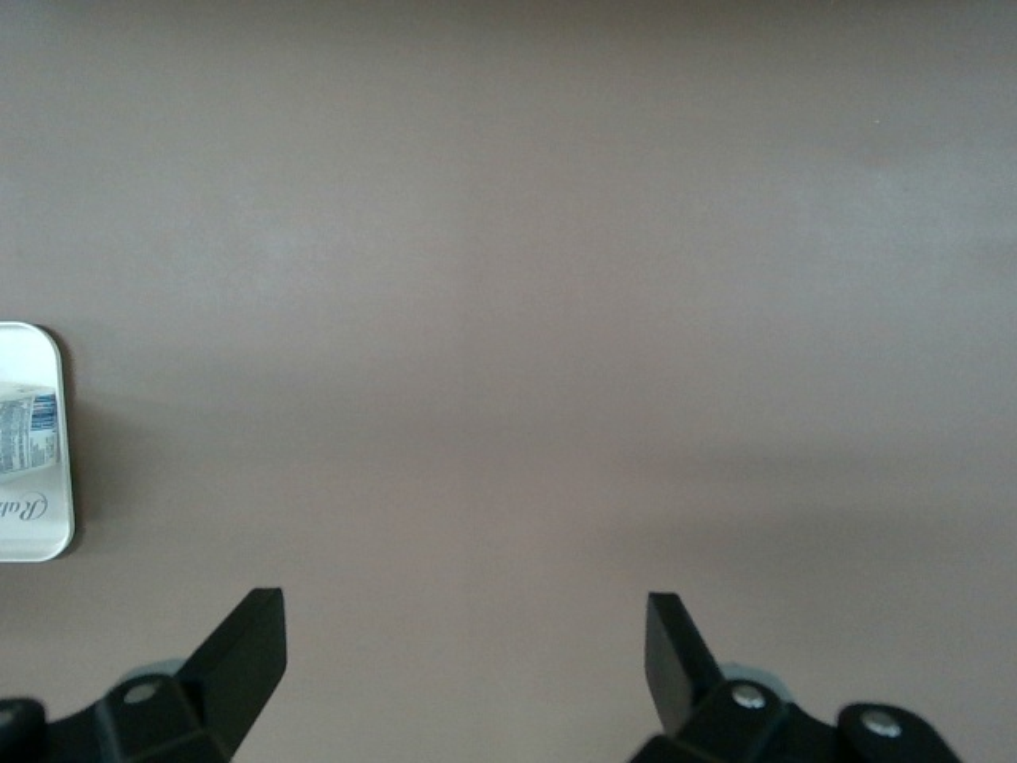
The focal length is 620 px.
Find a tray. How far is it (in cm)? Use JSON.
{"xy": [35, 525], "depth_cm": 56.2}
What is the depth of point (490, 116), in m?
0.524
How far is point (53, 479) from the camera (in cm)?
55.6
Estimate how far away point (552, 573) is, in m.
0.564
